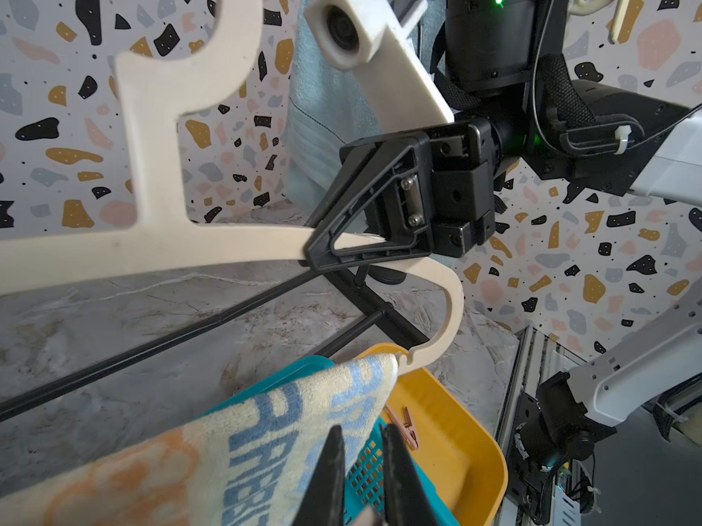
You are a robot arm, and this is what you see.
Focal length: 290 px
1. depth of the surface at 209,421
142 mm, roughly.
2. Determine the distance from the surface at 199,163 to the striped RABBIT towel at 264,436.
roughly 619 mm
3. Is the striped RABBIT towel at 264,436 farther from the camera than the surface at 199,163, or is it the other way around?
That would be the surface at 199,163.
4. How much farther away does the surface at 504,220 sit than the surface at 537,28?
Just about 506 mm.
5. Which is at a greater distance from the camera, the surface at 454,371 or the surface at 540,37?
The more distant is the surface at 454,371.
